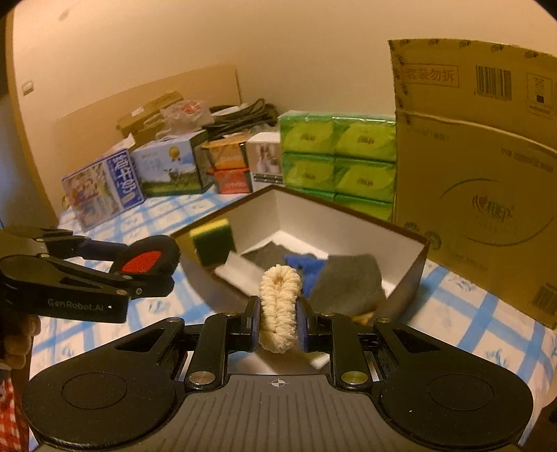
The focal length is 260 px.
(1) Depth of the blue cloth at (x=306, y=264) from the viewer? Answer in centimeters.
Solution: Around 39.3 cm.
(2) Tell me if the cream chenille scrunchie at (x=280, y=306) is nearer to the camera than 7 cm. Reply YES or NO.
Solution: NO
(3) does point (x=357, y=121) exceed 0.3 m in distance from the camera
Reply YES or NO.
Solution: YES
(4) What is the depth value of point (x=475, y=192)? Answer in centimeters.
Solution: Somewhere near 30.9 cm.
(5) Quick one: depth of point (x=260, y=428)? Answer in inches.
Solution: About 1.6 in from the camera.
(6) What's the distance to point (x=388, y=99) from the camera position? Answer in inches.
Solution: I'd estimate 33.7 in.
